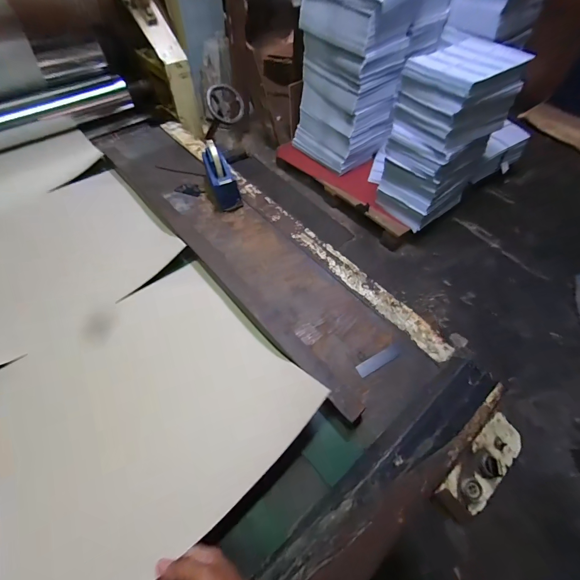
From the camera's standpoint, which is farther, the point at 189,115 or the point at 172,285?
the point at 189,115

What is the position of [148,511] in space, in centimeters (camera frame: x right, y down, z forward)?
(-27.0, 42.6, 59.5)

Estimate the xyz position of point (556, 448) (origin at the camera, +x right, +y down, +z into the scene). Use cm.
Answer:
(109.8, 65.1, 124.9)

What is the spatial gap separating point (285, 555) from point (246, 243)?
0.576 meters

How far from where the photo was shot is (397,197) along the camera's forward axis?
1695 millimetres

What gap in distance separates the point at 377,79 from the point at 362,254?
965 millimetres

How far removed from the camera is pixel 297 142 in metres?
2.195

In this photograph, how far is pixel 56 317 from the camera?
2.030 feet

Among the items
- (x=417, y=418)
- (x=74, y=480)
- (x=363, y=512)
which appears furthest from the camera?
(x=74, y=480)

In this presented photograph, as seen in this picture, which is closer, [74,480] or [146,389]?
[74,480]

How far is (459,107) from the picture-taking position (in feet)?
4.027

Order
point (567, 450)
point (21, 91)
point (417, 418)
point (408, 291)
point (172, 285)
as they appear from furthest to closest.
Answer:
1. point (408, 291)
2. point (567, 450)
3. point (21, 91)
4. point (172, 285)
5. point (417, 418)

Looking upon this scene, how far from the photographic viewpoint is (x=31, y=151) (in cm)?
94.7

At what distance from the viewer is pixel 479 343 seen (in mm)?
1500

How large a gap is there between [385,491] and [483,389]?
0.239 meters

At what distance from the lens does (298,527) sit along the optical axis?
16.60 inches

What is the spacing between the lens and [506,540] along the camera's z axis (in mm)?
1454

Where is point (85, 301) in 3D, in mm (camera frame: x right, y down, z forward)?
(-432, 23, 655)

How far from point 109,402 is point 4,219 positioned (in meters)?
0.522

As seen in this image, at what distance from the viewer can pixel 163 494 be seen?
0.621 m

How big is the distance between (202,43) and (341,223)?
1.712 m

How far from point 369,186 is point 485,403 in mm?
1684

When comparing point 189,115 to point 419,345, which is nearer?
point 419,345
